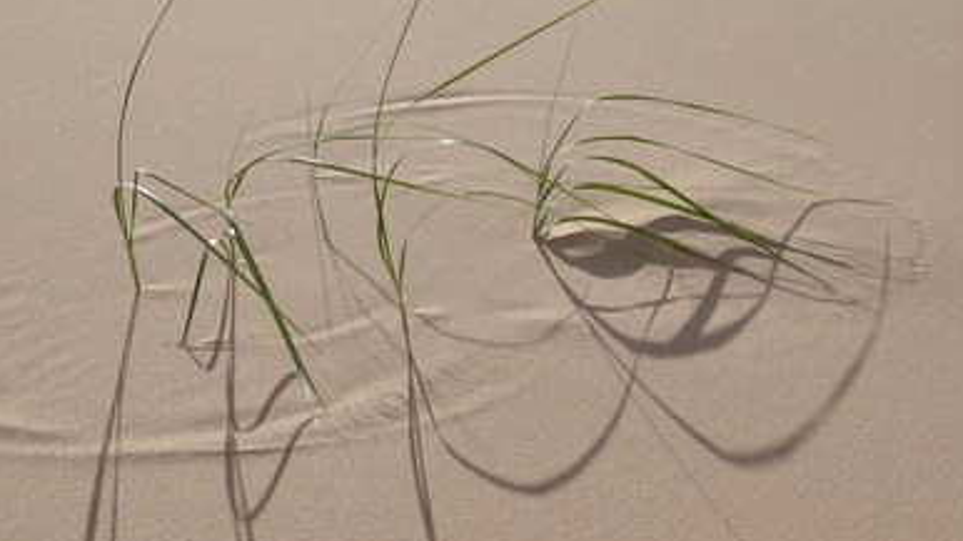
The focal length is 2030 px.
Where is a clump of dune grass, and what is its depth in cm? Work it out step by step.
Location: (482, 170)
Endpoints: (118, 170), (802, 190)
Apparent span = sqrt((802 - 118)^2 + (190 - 170)^2) = 684 px
True span: about 60.5 cm
Distance from the camera = focal length * true span / apparent span = 2030 * 60.5 / 684 = 179.6 cm
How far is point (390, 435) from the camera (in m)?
1.544
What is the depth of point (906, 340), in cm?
164.7
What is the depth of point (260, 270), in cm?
171.9
